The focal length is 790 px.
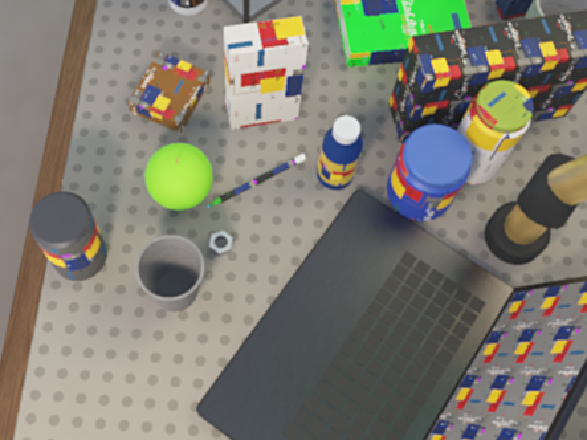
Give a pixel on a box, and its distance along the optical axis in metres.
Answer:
[498,55], 0.907 metres

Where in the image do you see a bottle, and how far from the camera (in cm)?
(339,154), 91.8 cm

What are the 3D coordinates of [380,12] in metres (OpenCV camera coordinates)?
(0.120, -0.284, 1.070)

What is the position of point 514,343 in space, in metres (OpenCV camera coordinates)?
(0.237, 0.133, 0.860)

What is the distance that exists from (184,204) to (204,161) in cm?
5.8

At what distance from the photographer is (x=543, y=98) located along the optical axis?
3.273 feet

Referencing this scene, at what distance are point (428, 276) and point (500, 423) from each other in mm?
221

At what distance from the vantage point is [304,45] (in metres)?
0.879

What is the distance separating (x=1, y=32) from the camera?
139.9cm

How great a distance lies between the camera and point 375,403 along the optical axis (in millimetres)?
892

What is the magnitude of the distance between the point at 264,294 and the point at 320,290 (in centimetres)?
6.7

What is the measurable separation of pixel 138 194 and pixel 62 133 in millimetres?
847

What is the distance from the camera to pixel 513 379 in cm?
81.2

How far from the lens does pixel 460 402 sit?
2.852 feet

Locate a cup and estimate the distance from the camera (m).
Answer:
(171, 272), 0.943 m

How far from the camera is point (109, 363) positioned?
90.2 cm

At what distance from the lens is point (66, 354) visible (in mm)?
903
